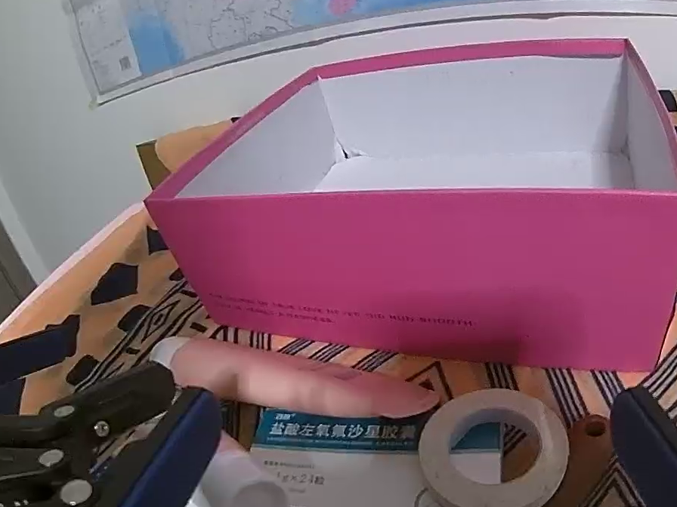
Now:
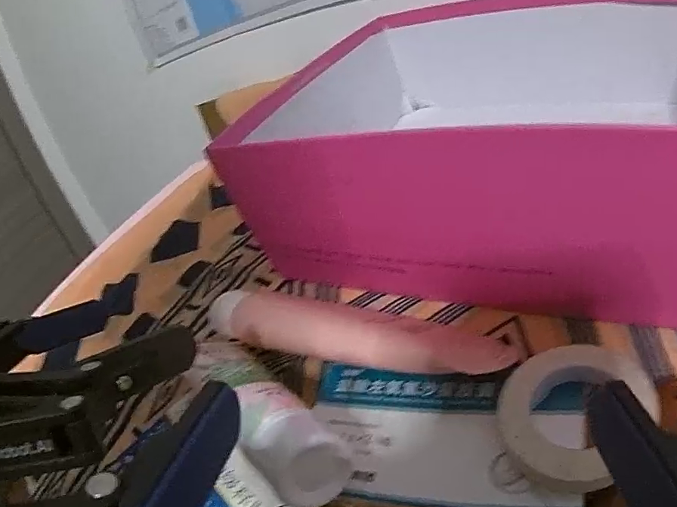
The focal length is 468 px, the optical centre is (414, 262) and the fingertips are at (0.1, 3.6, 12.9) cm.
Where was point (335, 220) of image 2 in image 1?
[266, 272]
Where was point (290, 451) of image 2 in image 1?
[231, 490]
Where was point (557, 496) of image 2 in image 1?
out of view
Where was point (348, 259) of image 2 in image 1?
[278, 308]
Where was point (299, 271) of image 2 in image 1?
[232, 319]
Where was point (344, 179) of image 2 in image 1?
[276, 234]
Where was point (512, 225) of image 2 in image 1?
[432, 281]
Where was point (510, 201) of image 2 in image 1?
[430, 260]
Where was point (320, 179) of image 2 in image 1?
[253, 233]
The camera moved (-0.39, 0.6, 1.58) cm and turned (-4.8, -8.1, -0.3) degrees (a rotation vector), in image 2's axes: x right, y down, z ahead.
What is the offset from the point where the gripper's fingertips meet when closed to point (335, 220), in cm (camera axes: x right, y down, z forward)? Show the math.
Same point in image 1: (266, 272)
Lens distortion: too large to triangulate
Estimated depth ≈ 23.9 cm
Right of the camera = (x − centre x) × depth ÷ focal length = (335 − 414) × 23.9 ÷ 468 = -4.0 cm
Down from the camera = (y − centre y) × depth ÷ focal length = (220 − 262) × 23.9 ÷ 468 = -2.1 cm
Offset = (right, down, depth) − fingertips = (-4.0, -2.1, 23.9) − (0.1, 3.6, 12.9) = (-4.1, -5.7, 11.0) cm
Between the fingers? no
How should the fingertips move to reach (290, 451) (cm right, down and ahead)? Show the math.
Same point in image 1: (231, 490)
Lens distortion: too large to triangulate
Estimated depth ≈ 15.3 cm
Right of the camera ≈ -4.4 cm
Down from the camera ≈ 6.8 cm
Offset = (right, down, depth) − fingertips = (-4.4, 6.8, 15.3) − (0.1, 3.6, 12.9) = (-4.5, 3.2, 2.4) cm
Between the fingers? no
